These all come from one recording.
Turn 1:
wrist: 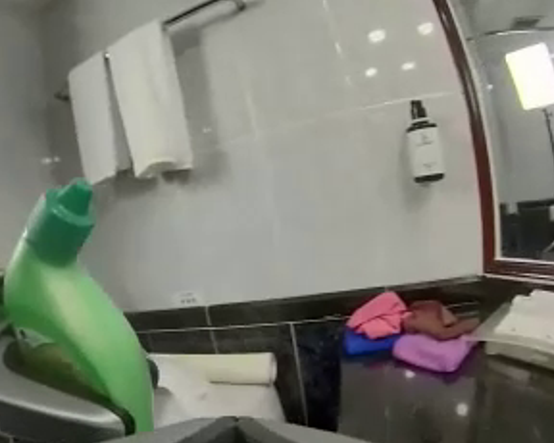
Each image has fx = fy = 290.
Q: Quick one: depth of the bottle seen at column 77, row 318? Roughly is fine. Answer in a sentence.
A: The bottle seen at column 77, row 318 sits 12 cm from the camera.
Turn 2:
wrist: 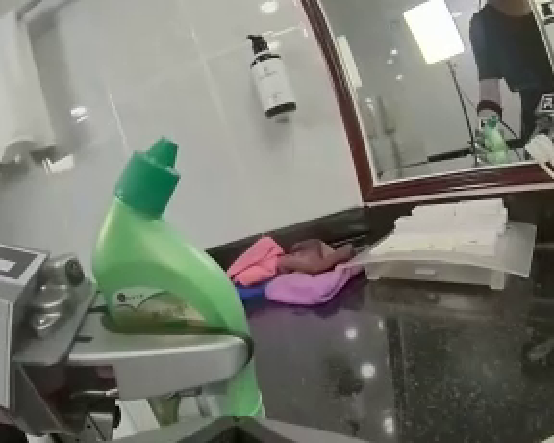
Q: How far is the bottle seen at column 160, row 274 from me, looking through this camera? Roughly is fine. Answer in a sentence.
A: Seen from the camera, the bottle seen at column 160, row 274 lies at a depth of 15 cm.
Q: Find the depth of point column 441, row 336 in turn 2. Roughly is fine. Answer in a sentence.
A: The distance from the camera to point column 441, row 336 in turn 2 is 28 cm.
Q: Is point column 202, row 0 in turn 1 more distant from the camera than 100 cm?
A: No.
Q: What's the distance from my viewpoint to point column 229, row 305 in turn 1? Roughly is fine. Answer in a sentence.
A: The distance between the lens and point column 229, row 305 in turn 1 is 73 cm.
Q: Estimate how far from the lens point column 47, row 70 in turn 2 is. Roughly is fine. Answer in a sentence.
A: From the lens, point column 47, row 70 in turn 2 is about 57 cm away.
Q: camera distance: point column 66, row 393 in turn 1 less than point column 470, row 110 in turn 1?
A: Yes.
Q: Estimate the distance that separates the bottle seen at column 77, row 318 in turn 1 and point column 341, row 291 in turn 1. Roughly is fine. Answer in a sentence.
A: Measured point to point, the bottle seen at column 77, row 318 in turn 1 and point column 341, row 291 in turn 1 are 63 cm apart.
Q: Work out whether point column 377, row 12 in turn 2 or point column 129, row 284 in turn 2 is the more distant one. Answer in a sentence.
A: Between point column 129, row 284 in turn 2 and point column 377, row 12 in turn 2, the one that lies farther from the camera is point column 377, row 12 in turn 2.
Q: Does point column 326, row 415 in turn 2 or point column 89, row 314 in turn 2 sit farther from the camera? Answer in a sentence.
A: For point column 326, row 415 in turn 2 versus point column 89, row 314 in turn 2, the deeper object is point column 326, row 415 in turn 2.
